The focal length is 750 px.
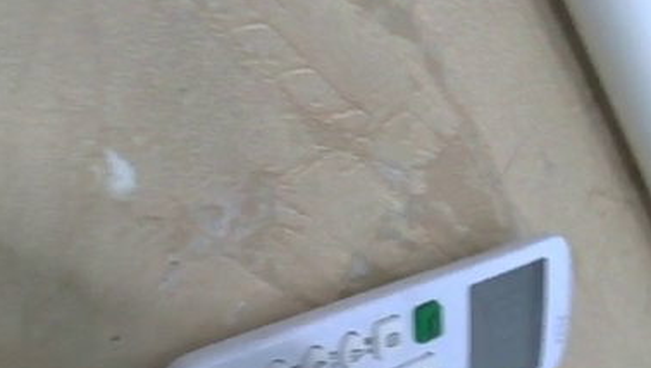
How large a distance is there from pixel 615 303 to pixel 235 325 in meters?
0.18

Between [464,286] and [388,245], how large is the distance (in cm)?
2.3

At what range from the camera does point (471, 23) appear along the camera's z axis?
0.712ft

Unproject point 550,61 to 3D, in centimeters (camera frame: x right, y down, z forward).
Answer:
(6.8, -3.7, 24.5)

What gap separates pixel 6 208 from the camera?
0.14 meters

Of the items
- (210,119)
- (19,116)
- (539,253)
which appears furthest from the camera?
(539,253)

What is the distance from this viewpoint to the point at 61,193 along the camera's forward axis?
14.3 cm

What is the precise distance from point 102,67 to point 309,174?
0.196ft

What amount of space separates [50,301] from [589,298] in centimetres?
21.0

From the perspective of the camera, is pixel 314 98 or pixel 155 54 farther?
pixel 314 98

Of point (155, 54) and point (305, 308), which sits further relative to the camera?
point (305, 308)

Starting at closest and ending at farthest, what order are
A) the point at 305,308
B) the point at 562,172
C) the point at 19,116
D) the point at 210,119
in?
the point at 19,116, the point at 210,119, the point at 305,308, the point at 562,172

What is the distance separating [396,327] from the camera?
0.606ft

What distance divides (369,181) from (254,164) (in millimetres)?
38

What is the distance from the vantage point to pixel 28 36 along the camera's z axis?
136 mm

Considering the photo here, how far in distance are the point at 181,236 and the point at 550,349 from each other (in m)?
0.13

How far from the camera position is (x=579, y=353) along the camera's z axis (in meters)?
0.29

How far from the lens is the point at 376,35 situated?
7.65 inches

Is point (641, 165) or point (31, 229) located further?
point (641, 165)

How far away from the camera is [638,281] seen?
31.0cm

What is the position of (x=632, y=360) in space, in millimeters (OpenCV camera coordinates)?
(128, 74, 321)

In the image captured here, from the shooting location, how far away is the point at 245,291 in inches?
7.00

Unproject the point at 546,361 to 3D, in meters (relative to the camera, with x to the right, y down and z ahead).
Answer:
(0.068, 0.056, 0.236)
